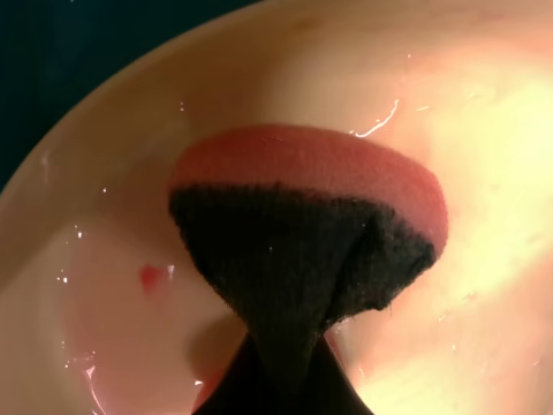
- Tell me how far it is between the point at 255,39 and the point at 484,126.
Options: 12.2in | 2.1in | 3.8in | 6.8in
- 2.1in
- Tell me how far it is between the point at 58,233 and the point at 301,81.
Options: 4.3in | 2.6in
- 2.6in
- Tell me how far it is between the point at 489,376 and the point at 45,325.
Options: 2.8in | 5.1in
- 5.1in
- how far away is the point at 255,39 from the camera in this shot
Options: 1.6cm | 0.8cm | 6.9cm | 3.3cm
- 6.9cm
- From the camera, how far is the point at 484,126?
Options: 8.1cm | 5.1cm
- 8.1cm
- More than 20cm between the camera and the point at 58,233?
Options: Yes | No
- No
